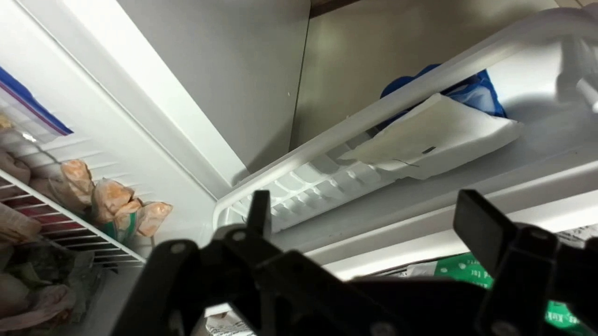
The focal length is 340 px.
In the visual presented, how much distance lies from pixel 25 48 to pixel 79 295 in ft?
1.661

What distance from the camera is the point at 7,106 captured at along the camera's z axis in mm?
534

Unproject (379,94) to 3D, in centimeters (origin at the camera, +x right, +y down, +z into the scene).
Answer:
(24.1, -22.9, 106.0)

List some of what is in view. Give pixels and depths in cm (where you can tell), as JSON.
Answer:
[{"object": "white packet", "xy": [434, 135], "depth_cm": 35.6}, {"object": "wire shelf", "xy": [70, 217]}, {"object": "blue package", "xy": [481, 93], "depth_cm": 35.1}]

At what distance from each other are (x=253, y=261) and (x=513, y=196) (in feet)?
0.692

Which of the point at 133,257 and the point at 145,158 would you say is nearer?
the point at 145,158

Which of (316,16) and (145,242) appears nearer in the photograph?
(145,242)

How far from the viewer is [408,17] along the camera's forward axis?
4.179ft

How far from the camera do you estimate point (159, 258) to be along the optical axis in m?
0.102

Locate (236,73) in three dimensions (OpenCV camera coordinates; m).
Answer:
(-0.140, -0.204, 0.737)

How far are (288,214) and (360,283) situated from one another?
508mm

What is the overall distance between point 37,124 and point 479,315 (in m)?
0.694

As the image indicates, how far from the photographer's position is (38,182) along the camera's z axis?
67.3 centimetres

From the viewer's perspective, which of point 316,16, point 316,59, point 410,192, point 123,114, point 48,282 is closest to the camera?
point 410,192

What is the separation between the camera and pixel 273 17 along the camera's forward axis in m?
1.028

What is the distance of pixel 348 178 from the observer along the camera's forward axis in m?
0.506

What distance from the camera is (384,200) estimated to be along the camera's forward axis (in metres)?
0.513

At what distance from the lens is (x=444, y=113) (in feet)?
1.059
